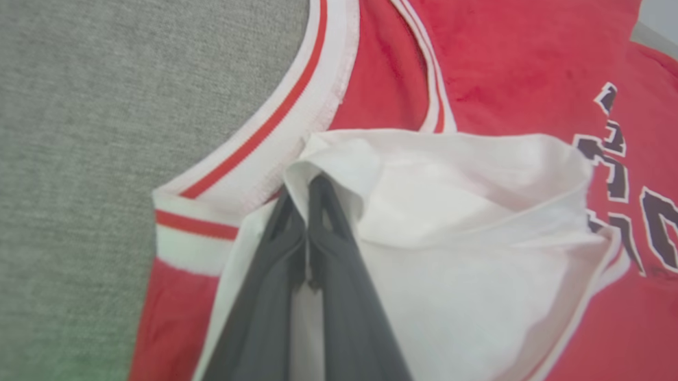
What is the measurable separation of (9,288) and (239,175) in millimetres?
61

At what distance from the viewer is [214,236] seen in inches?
3.68

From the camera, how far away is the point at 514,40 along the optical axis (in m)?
0.17

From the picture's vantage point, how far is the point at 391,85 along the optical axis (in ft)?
0.44

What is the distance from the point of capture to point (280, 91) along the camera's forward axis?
0.382ft

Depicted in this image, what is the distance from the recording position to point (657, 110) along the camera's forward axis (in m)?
0.23

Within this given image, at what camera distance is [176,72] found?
0.345 feet

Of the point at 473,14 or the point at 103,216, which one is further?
the point at 473,14

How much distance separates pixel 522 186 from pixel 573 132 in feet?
0.17

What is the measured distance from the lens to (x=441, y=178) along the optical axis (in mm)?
121

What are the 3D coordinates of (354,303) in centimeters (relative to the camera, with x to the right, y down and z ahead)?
(0.3, 2.2, 6.7)

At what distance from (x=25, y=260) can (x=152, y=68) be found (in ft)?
0.21

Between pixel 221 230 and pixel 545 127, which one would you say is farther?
pixel 545 127

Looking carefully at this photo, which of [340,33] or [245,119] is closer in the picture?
[245,119]

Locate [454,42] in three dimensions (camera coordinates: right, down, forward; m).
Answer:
(0.055, -0.070, 0.155)

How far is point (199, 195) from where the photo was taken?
0.10m

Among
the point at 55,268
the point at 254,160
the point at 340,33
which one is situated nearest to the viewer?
the point at 55,268

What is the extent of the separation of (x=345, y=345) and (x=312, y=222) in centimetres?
3.0

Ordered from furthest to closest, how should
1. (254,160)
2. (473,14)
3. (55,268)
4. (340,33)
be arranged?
(473,14) → (340,33) → (254,160) → (55,268)

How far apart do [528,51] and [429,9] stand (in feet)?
0.19

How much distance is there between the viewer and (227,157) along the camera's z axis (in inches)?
4.02

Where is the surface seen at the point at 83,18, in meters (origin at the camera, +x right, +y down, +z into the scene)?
(-0.083, -0.056, 0.099)
